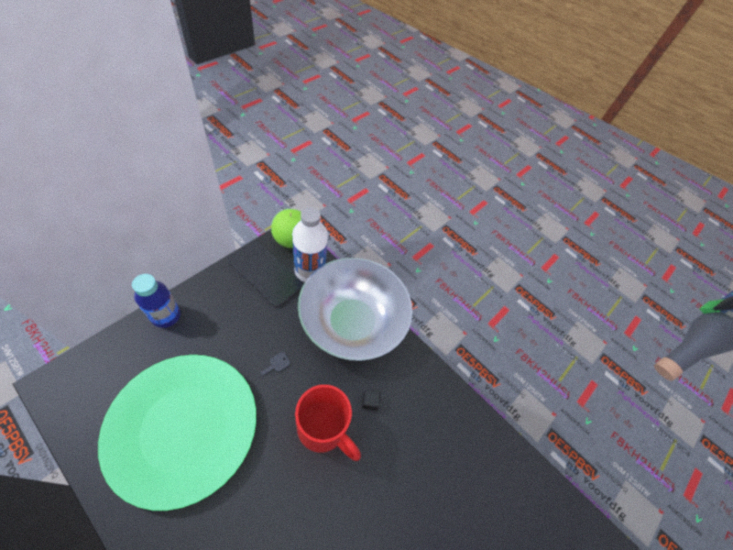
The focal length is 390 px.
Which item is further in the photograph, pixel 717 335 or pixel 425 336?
pixel 425 336

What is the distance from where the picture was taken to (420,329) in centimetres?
141.2

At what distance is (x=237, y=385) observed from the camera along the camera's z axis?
596 mm

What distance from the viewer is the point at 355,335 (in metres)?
0.678

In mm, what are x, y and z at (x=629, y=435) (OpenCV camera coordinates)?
(871, 534, 1301)

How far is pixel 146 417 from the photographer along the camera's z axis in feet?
1.867

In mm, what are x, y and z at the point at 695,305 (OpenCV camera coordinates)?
(1370, 128, 1631)

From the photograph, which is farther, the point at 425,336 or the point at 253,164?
the point at 253,164

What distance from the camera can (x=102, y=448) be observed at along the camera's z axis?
527 millimetres

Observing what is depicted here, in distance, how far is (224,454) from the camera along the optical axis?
55.2cm

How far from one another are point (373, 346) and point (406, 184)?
1.263 m

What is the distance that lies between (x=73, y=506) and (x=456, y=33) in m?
2.823

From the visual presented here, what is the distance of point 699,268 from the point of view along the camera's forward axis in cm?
174.7

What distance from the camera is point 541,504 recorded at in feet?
1.895

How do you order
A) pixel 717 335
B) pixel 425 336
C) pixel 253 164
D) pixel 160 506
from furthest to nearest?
pixel 253 164, pixel 425 336, pixel 717 335, pixel 160 506

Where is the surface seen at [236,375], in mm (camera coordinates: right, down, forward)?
(-199, 154, 600)

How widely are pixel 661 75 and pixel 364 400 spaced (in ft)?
7.739

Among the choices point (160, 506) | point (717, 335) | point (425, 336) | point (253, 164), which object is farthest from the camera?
point (253, 164)

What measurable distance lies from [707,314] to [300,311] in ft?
2.025

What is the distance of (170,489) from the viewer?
520 mm

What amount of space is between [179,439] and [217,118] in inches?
66.63

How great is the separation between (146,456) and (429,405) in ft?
1.374

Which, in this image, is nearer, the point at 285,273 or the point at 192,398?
the point at 192,398
